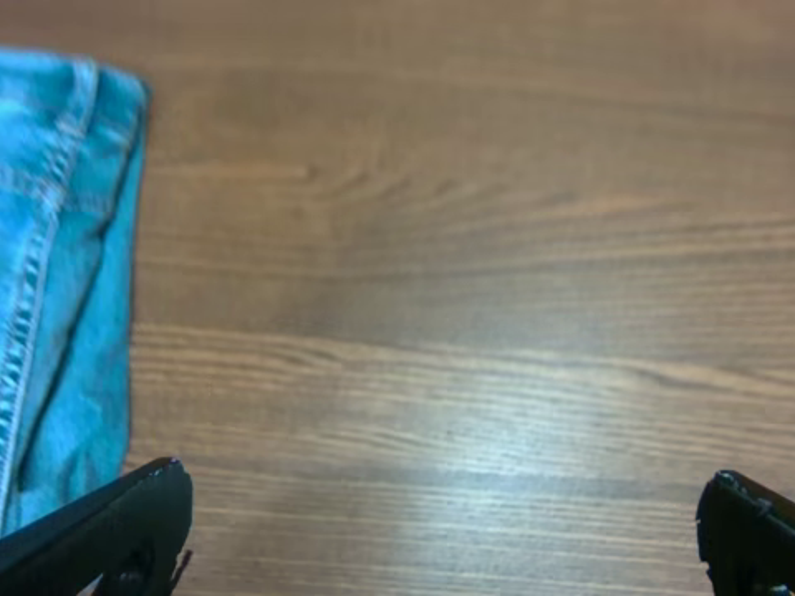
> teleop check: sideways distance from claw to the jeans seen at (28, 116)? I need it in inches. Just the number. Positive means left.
9.3
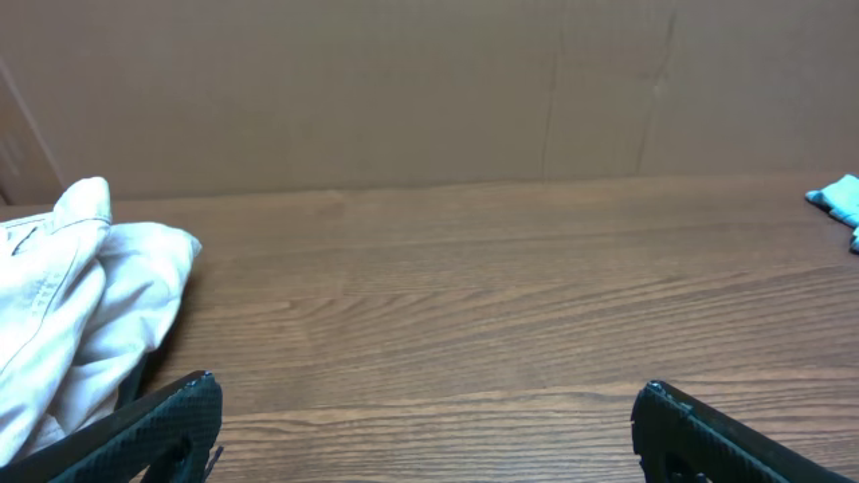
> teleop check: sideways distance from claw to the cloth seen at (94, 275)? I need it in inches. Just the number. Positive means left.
8.9
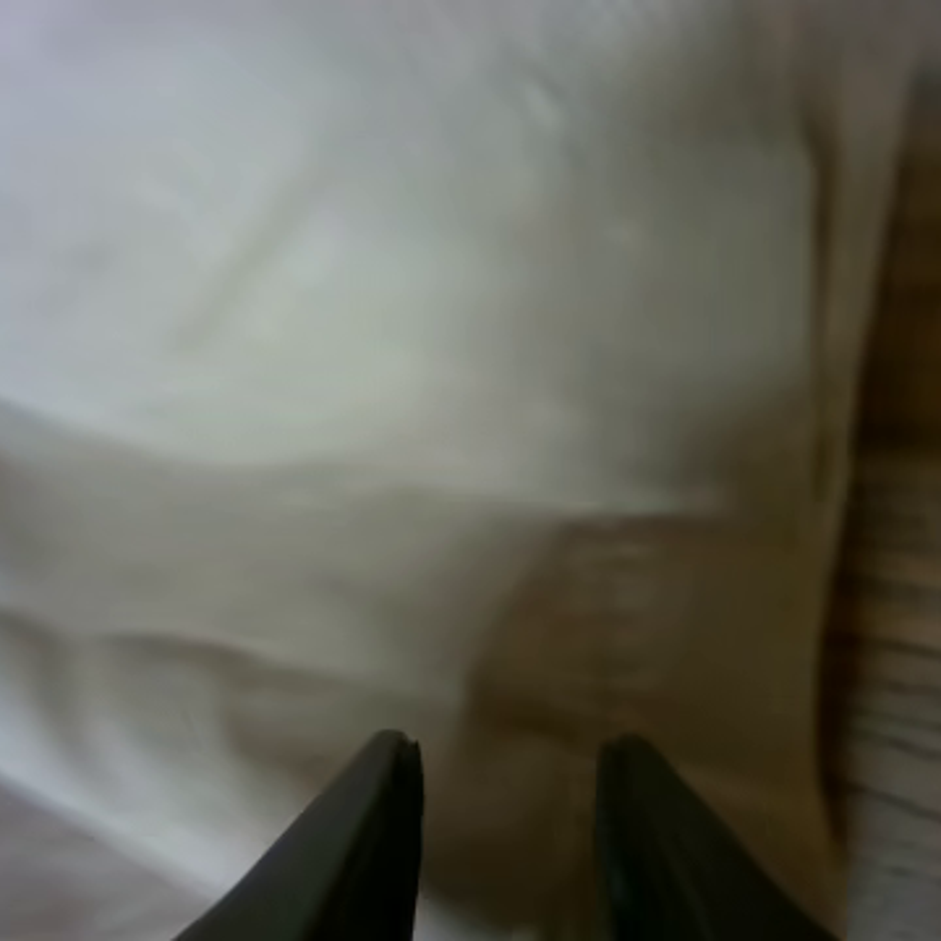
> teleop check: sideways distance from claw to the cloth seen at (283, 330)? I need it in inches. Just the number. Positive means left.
1.5
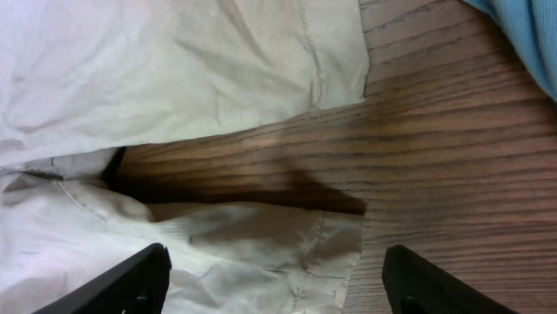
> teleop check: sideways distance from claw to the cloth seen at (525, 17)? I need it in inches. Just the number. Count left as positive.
-3.9
